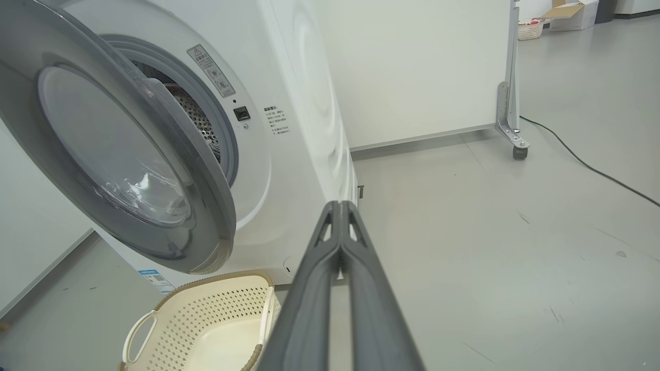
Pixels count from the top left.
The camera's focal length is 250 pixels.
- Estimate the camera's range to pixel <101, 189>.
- About 511 millimetres from the camera.
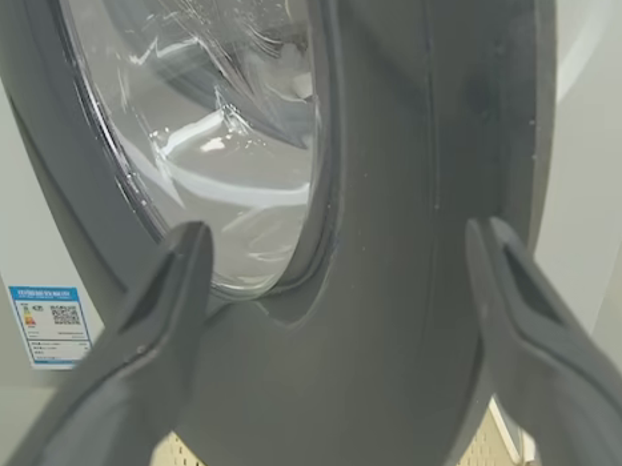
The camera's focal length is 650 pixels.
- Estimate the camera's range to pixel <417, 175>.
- About 126 millimetres from the camera.
